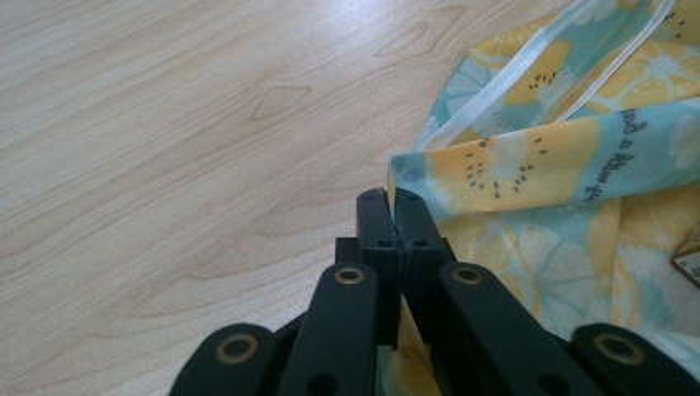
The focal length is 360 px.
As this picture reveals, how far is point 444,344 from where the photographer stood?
7.2 centimetres

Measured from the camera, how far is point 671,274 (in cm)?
11.7

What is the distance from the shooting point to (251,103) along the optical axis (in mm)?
169

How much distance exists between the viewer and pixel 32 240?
5.60 inches

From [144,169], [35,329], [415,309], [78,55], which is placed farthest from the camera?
[78,55]

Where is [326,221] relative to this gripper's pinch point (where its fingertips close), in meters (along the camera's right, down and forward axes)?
(-0.019, 0.002, 0.029)

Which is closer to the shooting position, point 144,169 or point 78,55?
point 144,169

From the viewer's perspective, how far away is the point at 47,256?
0.139 m

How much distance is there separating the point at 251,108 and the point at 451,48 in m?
0.104

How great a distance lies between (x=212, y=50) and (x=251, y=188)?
0.281ft

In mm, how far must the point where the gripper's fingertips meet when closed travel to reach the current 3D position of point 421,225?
26

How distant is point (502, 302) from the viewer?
64 mm

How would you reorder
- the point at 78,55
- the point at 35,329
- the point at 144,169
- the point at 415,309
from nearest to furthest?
the point at 415,309 < the point at 35,329 < the point at 144,169 < the point at 78,55

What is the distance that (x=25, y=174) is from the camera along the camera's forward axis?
15.5cm

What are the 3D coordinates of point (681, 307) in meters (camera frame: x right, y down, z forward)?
(0.102, 0.034, 0.110)

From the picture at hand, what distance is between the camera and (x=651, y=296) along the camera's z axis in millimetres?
113

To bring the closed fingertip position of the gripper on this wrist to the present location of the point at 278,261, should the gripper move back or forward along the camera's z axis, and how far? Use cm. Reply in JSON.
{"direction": "forward", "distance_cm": 2.3}

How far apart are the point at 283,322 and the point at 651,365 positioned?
0.337ft

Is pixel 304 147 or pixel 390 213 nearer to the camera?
pixel 390 213

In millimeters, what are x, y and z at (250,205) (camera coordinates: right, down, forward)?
(-41, 3, 147)

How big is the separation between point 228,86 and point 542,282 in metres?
0.158

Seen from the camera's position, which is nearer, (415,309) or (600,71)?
(415,309)

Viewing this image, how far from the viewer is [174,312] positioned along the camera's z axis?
13.0cm

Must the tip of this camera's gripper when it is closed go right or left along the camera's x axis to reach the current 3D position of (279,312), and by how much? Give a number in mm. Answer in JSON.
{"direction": "left", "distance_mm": 35}

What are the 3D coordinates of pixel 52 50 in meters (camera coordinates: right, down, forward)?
(-0.156, -0.078, 0.186)

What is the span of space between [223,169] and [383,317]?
0.104 meters

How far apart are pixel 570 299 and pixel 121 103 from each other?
0.205m
